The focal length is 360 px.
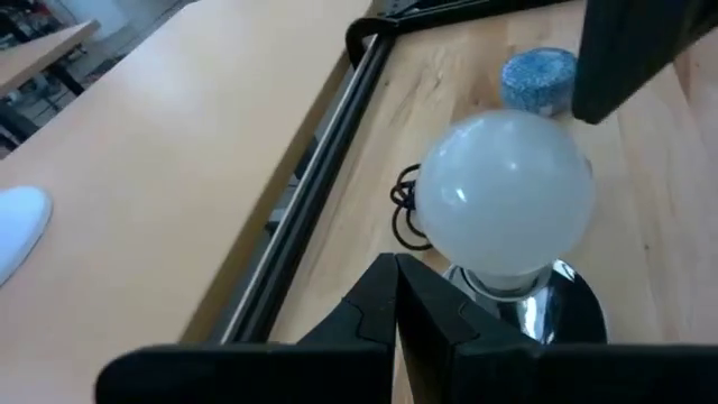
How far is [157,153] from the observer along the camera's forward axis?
20.52 inches

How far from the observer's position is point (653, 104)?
285 millimetres

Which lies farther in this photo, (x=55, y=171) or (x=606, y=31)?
(x=55, y=171)

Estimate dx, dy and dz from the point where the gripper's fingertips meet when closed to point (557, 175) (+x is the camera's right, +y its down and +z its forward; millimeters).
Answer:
(49, -28, 0)

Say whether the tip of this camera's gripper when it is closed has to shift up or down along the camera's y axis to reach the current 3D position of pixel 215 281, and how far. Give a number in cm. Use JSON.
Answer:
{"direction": "down", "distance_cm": 4.7}

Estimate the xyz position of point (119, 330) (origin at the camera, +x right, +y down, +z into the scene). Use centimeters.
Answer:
(-21.5, 11.0, 31.8)

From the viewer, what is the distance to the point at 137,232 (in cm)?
40.9

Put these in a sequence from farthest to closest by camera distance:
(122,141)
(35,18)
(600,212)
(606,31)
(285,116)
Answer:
(35,18) → (122,141) → (285,116) → (600,212) → (606,31)

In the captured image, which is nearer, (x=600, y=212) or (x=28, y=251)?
(x=600, y=212)

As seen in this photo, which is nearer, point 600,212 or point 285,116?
point 600,212

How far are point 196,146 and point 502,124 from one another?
46.3cm

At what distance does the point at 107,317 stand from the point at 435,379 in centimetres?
37.4

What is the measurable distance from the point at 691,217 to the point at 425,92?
25.8 cm

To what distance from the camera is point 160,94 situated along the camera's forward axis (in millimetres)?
676

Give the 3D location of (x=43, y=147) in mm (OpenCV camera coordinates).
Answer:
(-642, -117, 723)

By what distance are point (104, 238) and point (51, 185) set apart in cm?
26.4

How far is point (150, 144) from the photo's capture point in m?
0.551

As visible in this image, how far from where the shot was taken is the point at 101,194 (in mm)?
500

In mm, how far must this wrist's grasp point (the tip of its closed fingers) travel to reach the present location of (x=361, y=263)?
178

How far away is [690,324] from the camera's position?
0.618 feet

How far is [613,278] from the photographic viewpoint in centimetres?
21.5

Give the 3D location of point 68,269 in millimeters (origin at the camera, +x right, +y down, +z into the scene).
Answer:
(-334, 73, 409)

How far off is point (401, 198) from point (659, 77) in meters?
0.238

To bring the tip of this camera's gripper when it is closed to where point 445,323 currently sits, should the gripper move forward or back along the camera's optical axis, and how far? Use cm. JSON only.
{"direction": "back", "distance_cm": 4.5}

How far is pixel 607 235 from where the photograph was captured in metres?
0.233

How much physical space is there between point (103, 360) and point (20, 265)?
265 millimetres

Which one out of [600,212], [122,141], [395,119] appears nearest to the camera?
[600,212]
